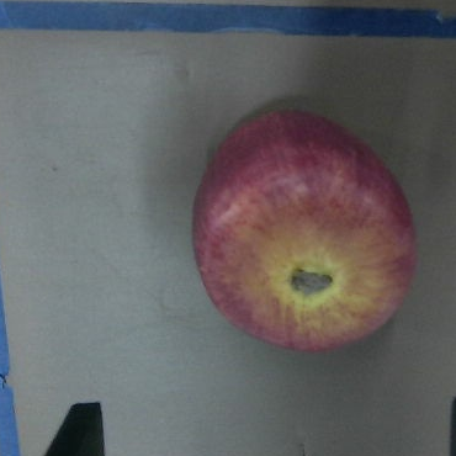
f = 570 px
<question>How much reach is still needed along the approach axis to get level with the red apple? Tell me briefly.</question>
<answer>Around 0.6 in forward.</answer>
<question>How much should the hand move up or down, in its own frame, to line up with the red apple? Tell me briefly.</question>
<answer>Approximately 1.9 in up.</answer>
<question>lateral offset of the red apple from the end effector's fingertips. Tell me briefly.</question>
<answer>Best guess: 0.4 in right.</answer>
